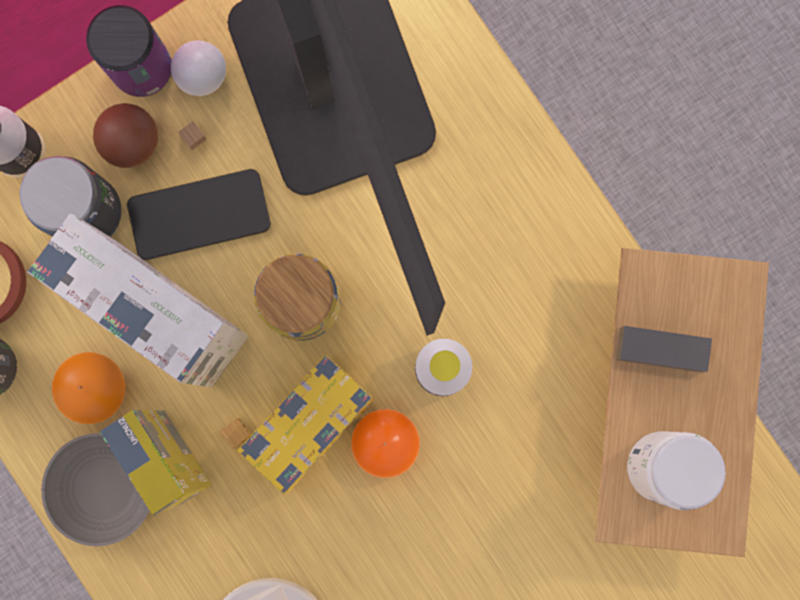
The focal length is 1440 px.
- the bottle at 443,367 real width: 0.05 m
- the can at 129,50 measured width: 0.06 m
